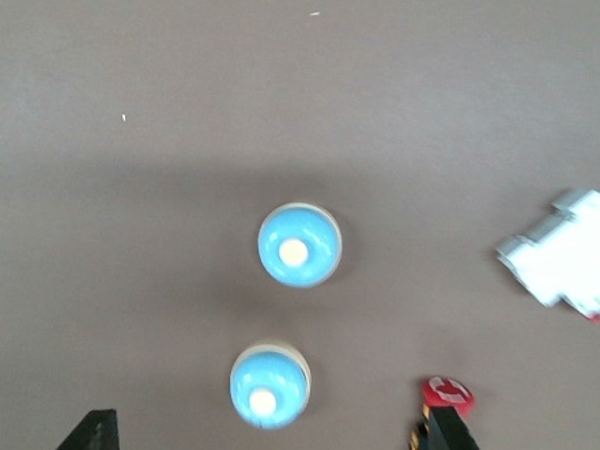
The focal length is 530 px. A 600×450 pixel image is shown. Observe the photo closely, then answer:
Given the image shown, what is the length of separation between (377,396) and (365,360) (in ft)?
0.10

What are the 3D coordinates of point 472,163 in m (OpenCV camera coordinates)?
(0.126, -0.045, 0.382)

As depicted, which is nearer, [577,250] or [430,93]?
[577,250]

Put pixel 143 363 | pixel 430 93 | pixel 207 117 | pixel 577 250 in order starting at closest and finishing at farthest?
pixel 577 250
pixel 430 93
pixel 207 117
pixel 143 363

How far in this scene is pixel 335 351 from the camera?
0.42 meters

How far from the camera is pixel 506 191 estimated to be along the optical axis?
1.250 ft

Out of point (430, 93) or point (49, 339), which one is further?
point (49, 339)

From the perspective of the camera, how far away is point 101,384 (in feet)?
1.47

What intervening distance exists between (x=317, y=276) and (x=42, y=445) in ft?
0.98

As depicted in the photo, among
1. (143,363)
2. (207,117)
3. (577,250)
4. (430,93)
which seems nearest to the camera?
(577,250)

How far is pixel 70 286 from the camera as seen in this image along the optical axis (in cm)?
43.8

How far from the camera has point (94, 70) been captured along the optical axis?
1.347 feet

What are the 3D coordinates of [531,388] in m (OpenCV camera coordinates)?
(0.177, 0.125, 0.398)

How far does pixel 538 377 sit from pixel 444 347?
0.07 meters

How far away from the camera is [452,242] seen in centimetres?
39.2

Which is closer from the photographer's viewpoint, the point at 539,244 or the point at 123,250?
the point at 539,244

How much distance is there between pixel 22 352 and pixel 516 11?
18.75 inches

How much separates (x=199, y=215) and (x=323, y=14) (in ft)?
0.58

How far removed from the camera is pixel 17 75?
420 millimetres

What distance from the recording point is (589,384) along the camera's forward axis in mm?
391

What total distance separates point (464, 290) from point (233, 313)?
181mm

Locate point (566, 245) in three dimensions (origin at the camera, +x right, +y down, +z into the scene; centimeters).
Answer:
(17.9, 1.4, 35.0)

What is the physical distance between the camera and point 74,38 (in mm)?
410
